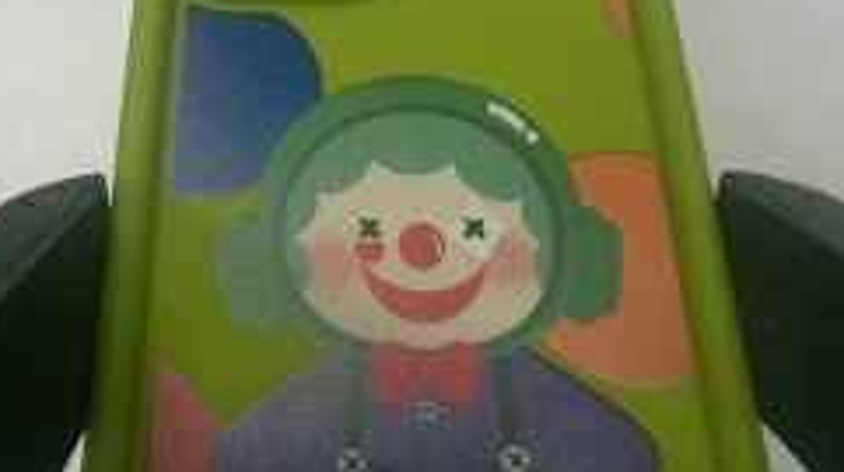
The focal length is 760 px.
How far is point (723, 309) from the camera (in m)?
0.083
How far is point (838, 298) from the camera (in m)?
0.070
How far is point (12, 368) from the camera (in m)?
0.068
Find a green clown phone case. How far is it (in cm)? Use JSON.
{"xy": [425, 456], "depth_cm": 7.8}
